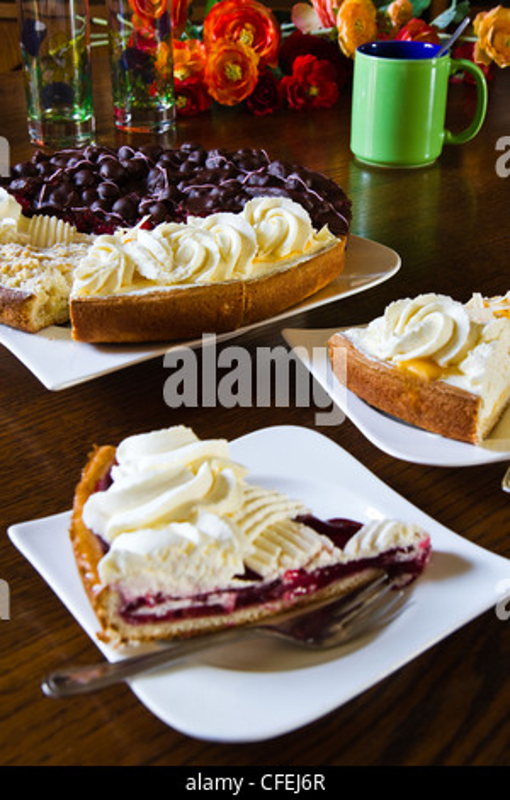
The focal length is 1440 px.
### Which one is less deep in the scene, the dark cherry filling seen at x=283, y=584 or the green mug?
The dark cherry filling.

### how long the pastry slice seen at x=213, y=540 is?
136 mm.

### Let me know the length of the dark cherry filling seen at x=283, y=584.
119 mm.

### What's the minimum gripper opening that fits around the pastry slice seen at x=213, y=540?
74 mm.

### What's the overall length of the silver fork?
139 mm.

